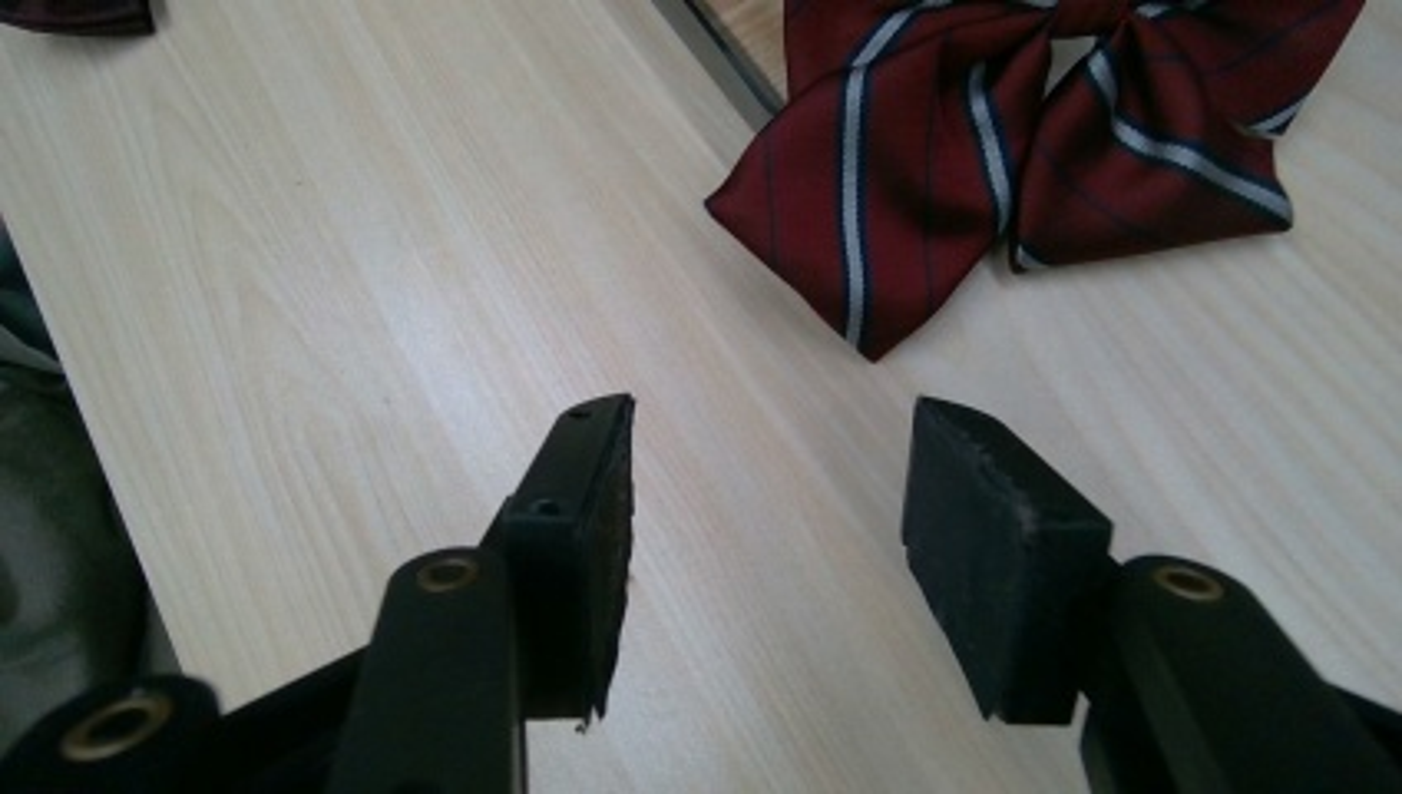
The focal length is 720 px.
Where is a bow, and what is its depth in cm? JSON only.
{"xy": [920, 157], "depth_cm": 16.9}
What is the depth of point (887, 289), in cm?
17.9
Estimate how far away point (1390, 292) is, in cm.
17.5
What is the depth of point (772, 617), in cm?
18.7
